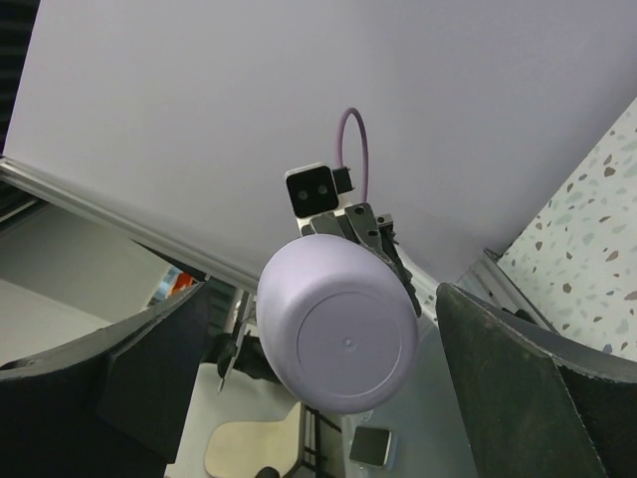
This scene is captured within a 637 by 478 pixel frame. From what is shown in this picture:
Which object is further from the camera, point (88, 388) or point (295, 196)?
point (295, 196)

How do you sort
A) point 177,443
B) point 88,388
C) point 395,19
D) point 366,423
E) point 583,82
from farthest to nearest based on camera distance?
point 366,423 → point 583,82 → point 395,19 → point 177,443 → point 88,388

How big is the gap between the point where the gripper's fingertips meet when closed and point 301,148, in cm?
60.5

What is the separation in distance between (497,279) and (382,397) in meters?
0.692

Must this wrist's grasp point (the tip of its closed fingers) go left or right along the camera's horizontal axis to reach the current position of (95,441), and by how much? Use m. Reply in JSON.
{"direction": "left", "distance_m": 0.044}

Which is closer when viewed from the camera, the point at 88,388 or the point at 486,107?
the point at 88,388

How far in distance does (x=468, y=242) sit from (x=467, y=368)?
2.466 feet

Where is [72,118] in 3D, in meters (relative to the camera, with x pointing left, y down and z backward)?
(0.447, -0.223, -0.681)

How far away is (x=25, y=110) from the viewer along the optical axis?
672 millimetres

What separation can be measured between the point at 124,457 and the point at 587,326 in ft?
2.084

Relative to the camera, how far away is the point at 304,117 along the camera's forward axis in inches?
27.43

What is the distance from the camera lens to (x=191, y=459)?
2332 mm

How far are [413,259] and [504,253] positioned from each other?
0.181 meters

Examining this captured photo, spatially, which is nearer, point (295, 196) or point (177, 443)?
point (177, 443)

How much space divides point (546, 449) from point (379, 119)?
68.4 centimetres

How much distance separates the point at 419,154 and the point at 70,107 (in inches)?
24.71

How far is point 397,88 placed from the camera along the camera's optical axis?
68.1 cm

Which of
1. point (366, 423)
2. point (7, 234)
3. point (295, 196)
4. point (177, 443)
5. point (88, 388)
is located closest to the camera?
point (88, 388)

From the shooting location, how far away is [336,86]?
67.6 centimetres

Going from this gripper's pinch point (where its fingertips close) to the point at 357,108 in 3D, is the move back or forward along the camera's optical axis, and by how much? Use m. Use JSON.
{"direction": "forward", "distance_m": 0.544}

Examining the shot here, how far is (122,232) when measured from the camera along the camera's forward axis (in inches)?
29.79

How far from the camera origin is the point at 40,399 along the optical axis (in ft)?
0.200

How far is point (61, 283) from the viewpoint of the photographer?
2777 millimetres

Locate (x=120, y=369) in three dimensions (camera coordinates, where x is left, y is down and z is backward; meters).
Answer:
(0.045, 0.027, -0.085)

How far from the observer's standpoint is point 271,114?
2.270 ft

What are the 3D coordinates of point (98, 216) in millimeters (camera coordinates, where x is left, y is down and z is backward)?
(434, -54, -738)

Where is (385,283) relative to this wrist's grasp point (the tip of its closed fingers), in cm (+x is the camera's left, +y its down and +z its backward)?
(-2.4, -0.3, 0.1)
